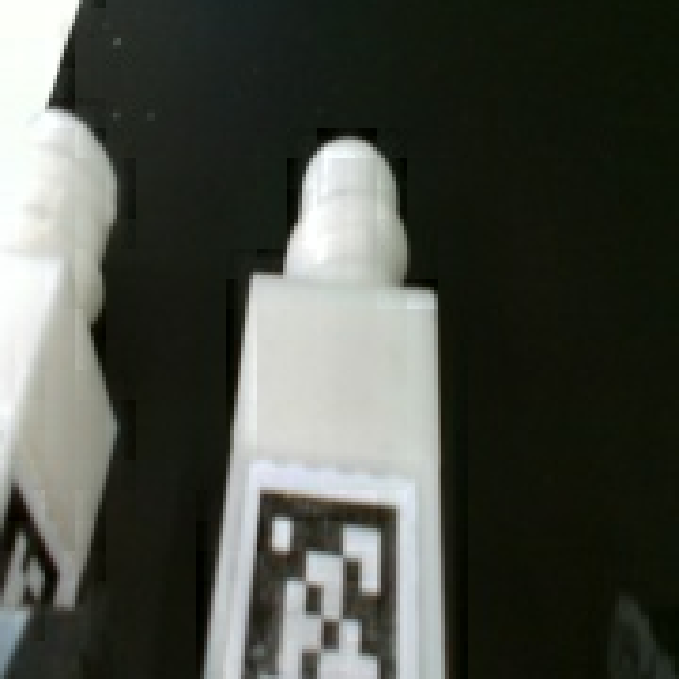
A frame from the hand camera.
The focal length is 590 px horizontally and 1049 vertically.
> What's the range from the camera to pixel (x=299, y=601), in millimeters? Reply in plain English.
In this image, the depth of pixel (x=299, y=601) is roughly 78 millimeters.
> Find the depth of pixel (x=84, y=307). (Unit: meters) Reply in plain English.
Pixel (x=84, y=307) lies at roughly 0.113 meters from the camera.
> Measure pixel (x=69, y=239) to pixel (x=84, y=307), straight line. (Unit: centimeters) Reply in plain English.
The 3D distance between pixel (x=69, y=239) and pixel (x=84, y=307) comes to 0.8 centimeters.
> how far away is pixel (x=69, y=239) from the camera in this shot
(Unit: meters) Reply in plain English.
The z-distance from the camera to pixel (x=69, y=239) is 0.112 meters.
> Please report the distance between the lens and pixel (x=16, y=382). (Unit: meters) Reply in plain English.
The distance between the lens and pixel (x=16, y=382) is 0.090 meters.
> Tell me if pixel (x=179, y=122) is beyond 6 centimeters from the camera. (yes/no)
Yes
